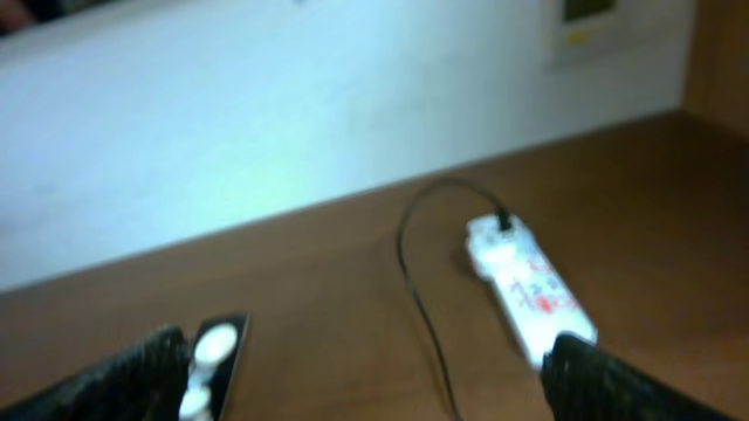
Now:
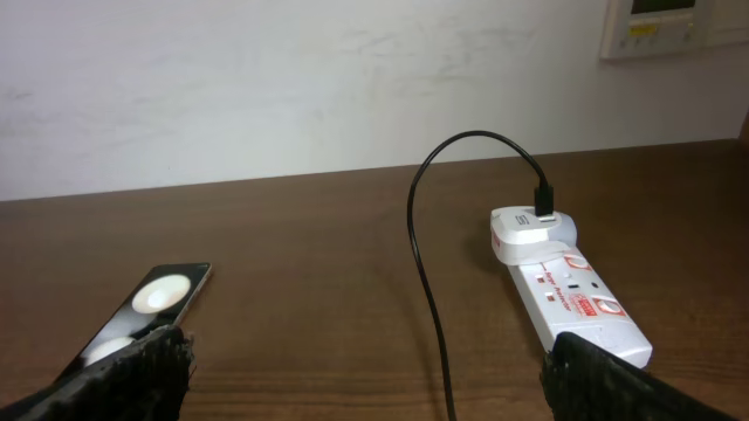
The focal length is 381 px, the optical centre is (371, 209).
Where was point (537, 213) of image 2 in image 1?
[501, 230]
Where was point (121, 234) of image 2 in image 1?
[161, 293]
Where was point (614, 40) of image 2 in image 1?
[554, 48]
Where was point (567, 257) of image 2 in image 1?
[530, 265]
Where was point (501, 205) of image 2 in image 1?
[478, 212]
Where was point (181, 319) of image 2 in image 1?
[238, 365]
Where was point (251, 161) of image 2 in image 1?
[256, 204]
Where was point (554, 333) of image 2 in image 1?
[527, 333]
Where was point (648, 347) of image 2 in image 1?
[596, 330]
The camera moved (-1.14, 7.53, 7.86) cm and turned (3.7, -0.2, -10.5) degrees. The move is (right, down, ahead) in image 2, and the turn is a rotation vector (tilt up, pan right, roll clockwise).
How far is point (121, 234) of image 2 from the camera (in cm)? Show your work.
Same point in image 1: (161, 293)
Lens distortion: small
Corrected for the turn = (161, 293) rotated by (-3.7, 0.2, 10.5) degrees = (146, 279)
Parallax in y = 279 − 234 = 45 px
Pixels from centre = 279 − 209 = 70 px
Depth = (focal length × move down − pixels from centre × move ahead) ÷ parallax = (381 × 7.53 − 70 × 7.86) ÷ 45 = (2868.93 − 550.2) ÷ 45 = 2318.73 ÷ 45 = 51.5 cm
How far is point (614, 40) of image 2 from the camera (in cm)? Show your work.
Same point in image 1: (554, 48)
Lens distortion: small
Corrected for the turn = (554, 48) rotated by (-3.7, 0.2, 10.5) degrees = (575, 111)
Parallax in y = 111 − 40 = 71 px
Pixels from centre = 111 − 209 = -98 px
Depth = (focal length × move down − pixels from centre × move ahead) ÷ parallax = (381 × 7.53 − (-98) × 7.86) ÷ 71 = (2868.93 − (-770.28)) ÷ 71 = 3639.21 ÷ 71 = 51.3 cm
